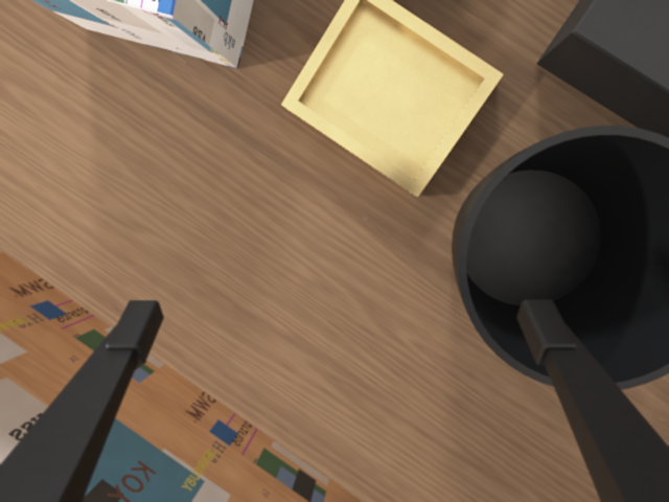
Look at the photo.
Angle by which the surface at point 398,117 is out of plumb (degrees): 90
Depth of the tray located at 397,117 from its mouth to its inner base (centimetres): 0.8
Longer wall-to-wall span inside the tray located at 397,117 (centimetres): 6.9
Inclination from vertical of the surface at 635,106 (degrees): 0
